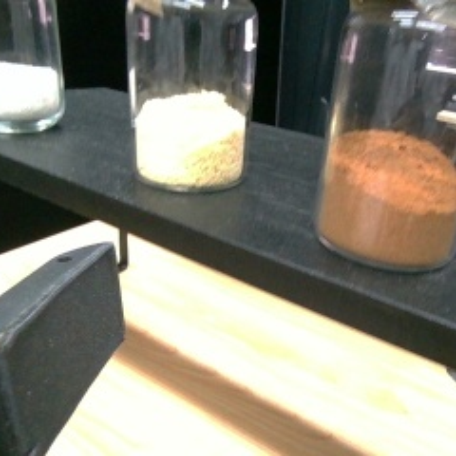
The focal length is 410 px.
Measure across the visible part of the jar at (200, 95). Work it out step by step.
Physical size ≈ 5.5 cm
Edges: (130, 95), (251, 95)
Size in the image = 251 − 130 = 121 px
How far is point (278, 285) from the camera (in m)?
0.15
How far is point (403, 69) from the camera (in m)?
0.12
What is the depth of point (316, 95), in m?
1.51
